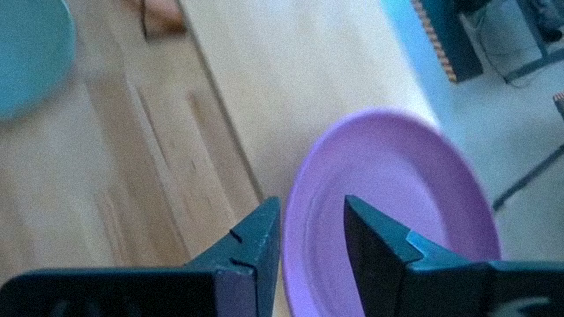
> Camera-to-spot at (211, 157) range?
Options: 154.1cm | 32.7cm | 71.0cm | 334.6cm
32.7cm
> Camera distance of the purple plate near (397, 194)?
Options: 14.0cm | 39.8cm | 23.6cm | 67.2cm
23.6cm
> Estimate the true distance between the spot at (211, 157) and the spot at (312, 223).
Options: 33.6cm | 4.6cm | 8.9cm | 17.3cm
17.3cm
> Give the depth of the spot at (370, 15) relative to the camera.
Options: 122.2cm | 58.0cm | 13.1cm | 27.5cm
27.5cm
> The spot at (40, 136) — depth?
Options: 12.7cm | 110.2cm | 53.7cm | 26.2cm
26.2cm
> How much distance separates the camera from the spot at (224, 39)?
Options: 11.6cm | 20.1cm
20.1cm
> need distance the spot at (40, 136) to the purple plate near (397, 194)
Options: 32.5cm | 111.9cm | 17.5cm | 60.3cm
32.5cm
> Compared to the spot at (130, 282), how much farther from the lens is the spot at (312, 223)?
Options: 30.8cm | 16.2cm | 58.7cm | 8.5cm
16.2cm
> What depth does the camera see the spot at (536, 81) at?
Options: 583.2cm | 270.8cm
270.8cm
